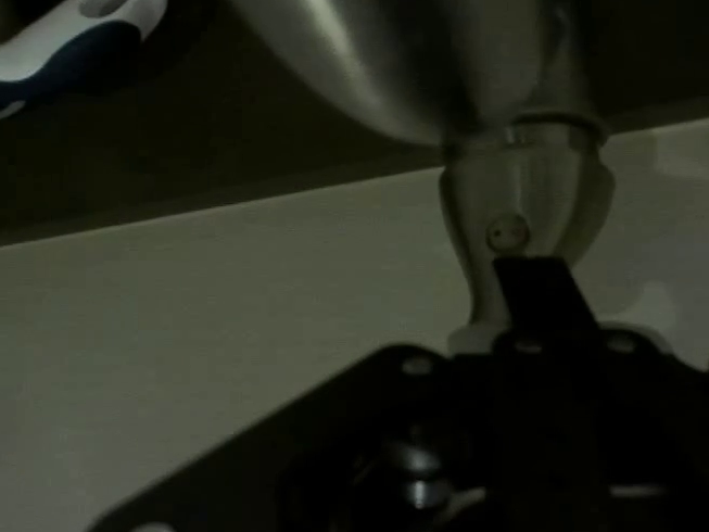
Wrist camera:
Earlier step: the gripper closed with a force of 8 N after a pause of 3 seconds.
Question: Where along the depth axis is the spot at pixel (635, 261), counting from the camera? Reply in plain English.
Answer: From the lens, the spot at pixel (635, 261) is about 30.5 cm away.

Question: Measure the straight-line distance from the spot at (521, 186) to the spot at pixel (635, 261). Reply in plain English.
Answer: The 3D distance between the spot at (521, 186) and the spot at pixel (635, 261) comes to 11.7 cm.

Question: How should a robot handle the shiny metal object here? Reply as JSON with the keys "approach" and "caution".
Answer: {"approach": "move in slowly and make gentle contact", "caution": "the smooth surface may be slippery and easily scratched"}

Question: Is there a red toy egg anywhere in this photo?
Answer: No, there isn't one.

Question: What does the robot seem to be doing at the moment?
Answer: It seems to be reaching toward or touching a shiny metal fixture with its black gripper.

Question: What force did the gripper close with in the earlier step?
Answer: 8 N

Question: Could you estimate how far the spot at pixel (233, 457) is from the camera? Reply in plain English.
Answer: From the look of it, the spot at pixel (233, 457) is 10.2 cm from the camera.

